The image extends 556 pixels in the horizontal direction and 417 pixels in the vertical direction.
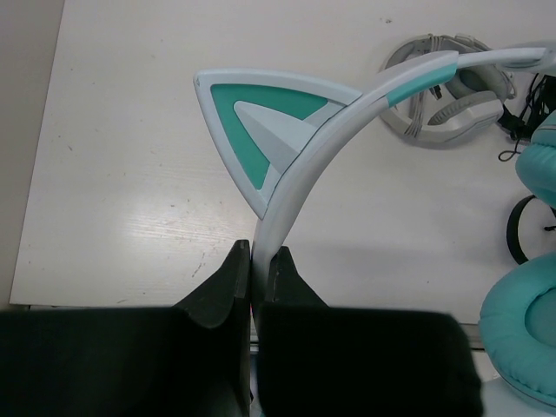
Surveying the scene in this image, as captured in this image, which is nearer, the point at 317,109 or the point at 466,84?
the point at 317,109

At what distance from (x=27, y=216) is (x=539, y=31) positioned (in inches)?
39.19

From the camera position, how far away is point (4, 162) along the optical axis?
0.458m

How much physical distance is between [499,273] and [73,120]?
0.759 metres

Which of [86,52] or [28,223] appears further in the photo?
[86,52]

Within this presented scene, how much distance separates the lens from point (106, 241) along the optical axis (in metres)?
0.516

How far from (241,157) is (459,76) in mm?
631

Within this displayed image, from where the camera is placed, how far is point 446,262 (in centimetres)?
58.4

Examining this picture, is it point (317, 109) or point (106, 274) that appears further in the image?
point (106, 274)

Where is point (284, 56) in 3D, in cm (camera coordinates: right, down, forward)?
(1.2, -27.4, 60.3)

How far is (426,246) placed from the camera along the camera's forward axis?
584 mm

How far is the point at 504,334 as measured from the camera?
16.1 cm

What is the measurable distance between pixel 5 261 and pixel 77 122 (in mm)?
229

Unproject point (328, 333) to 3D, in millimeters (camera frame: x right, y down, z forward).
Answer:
(5, 12, 32)

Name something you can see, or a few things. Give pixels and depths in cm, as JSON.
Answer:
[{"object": "teal ear cup", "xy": [521, 334], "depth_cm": 15.7}, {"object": "headband", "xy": [300, 179], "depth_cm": 11.5}]

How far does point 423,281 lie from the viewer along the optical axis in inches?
22.57

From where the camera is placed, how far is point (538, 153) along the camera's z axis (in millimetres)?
135

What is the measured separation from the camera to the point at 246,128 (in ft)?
0.366
